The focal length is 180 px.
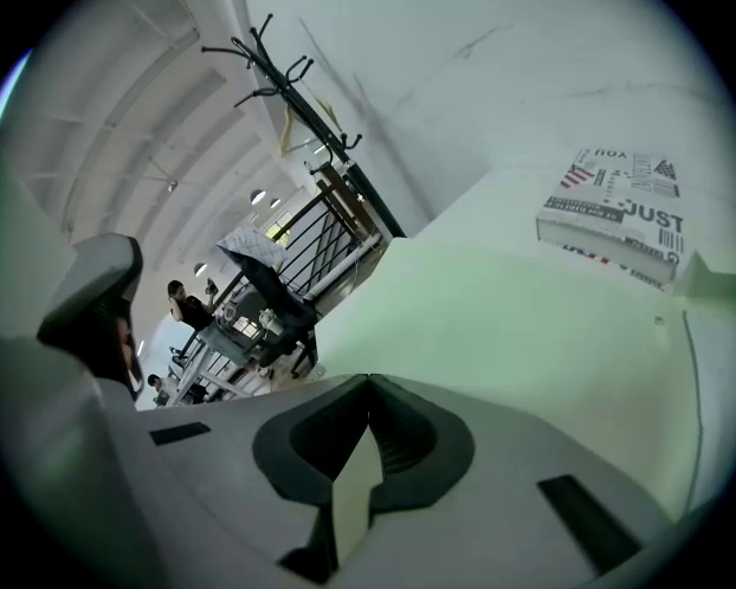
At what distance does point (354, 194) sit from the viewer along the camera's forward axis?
214.0 cm

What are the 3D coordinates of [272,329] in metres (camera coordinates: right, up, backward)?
(-0.763, -0.284, -1.335)

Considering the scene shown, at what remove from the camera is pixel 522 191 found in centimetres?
24.7

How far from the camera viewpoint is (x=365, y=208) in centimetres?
230.1

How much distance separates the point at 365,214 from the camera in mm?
2312

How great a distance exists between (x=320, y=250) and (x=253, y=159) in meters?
4.26

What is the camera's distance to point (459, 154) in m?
0.41

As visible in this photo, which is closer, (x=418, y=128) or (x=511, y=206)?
(x=511, y=206)

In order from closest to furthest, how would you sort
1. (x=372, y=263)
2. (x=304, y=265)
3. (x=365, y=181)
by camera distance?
(x=365, y=181) < (x=372, y=263) < (x=304, y=265)

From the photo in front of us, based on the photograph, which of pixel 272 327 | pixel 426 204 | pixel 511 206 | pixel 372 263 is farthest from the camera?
pixel 372 263

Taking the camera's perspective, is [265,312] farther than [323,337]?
Yes

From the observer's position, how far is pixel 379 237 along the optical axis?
2.43 m

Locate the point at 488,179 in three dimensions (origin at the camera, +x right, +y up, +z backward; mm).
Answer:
(300, 285, -350)

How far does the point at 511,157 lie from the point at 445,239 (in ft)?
0.96

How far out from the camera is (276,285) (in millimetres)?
1107

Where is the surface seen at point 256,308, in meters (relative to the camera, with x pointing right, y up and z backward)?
(-1.163, -0.148, -1.696)

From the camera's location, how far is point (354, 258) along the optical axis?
2.37 metres

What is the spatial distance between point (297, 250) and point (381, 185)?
5.997 ft

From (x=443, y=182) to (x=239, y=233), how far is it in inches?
42.97

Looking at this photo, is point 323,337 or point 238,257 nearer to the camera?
point 323,337

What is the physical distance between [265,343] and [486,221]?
4.397 ft

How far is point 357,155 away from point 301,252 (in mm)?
1775

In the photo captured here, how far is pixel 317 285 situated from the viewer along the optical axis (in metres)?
2.37
